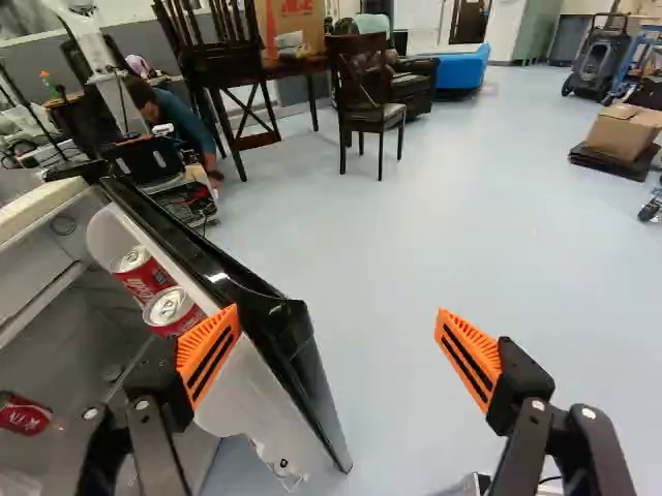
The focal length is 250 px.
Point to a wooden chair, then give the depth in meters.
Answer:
(366, 96), 1.627 meters

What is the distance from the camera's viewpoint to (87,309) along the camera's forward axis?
67.8cm

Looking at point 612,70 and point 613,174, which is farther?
point 612,70

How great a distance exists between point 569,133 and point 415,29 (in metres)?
5.28

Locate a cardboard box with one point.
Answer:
(623,131)

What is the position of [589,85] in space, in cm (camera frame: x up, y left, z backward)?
(222.6, -318.6, -303.8)

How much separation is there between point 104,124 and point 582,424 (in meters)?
3.22

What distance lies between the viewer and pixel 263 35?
197.9 centimetres

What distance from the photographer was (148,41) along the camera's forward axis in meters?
2.63

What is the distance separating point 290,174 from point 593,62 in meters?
4.10

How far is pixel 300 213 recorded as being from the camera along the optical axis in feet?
5.66

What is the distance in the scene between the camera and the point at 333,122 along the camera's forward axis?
327.0 cm

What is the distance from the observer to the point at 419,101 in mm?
2801

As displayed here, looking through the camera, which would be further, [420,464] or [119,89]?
[119,89]

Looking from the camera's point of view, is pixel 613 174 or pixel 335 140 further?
pixel 335 140

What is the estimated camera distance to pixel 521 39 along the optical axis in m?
4.59

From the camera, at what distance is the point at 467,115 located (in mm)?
3096

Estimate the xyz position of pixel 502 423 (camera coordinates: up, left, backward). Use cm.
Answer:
(-7.5, -7.3, -11.0)

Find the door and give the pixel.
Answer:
[270, 327]

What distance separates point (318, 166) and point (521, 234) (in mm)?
1673
